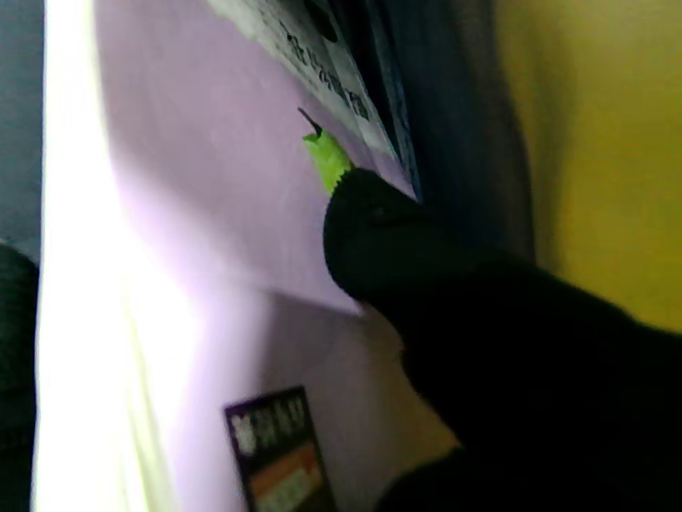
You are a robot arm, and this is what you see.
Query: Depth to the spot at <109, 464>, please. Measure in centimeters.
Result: 4.9 cm
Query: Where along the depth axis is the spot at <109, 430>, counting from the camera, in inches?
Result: 2.0 in
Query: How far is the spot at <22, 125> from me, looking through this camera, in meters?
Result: 0.111 m
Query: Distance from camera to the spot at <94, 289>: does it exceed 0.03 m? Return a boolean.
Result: true
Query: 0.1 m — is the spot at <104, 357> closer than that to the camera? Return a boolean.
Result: true
